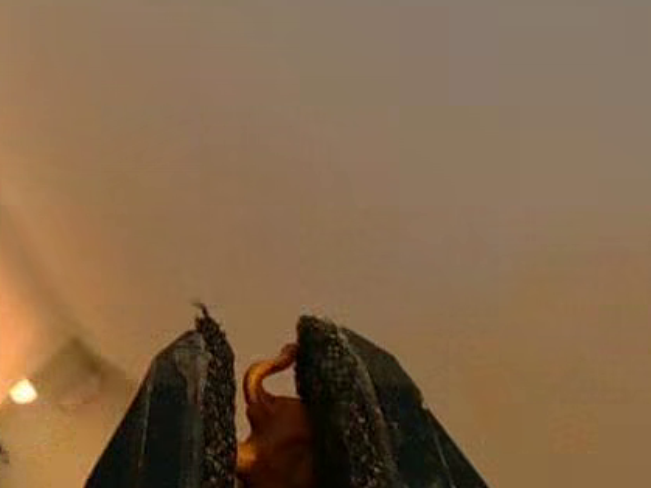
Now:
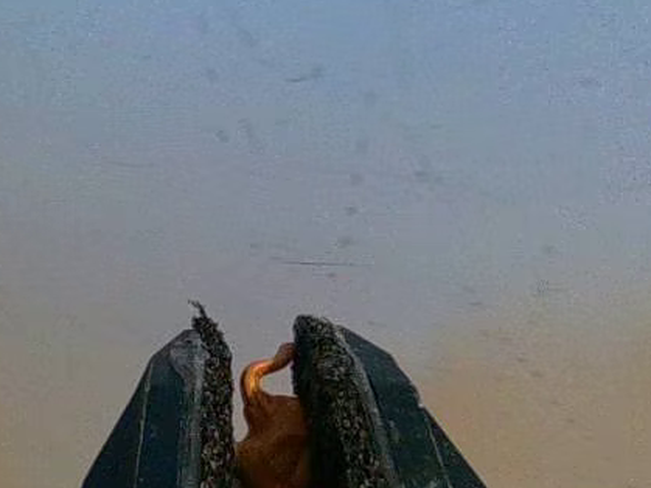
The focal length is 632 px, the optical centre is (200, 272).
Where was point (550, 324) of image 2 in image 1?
out of view
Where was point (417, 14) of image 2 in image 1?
out of view
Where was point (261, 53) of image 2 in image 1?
out of view
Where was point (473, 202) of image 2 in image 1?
out of view
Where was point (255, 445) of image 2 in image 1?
on the gripper
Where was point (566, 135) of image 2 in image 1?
out of view
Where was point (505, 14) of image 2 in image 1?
out of view
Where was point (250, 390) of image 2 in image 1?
on the gripper
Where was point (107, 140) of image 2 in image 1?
out of view
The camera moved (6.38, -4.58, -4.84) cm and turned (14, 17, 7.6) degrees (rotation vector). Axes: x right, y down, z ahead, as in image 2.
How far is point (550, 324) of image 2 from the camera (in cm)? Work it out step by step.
Match in image 1: out of view, so can't triangulate
Depth ≈ 16.5 cm
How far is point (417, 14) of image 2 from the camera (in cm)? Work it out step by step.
Match in image 1: out of view, so can't triangulate
Depth ≈ 13.5 cm
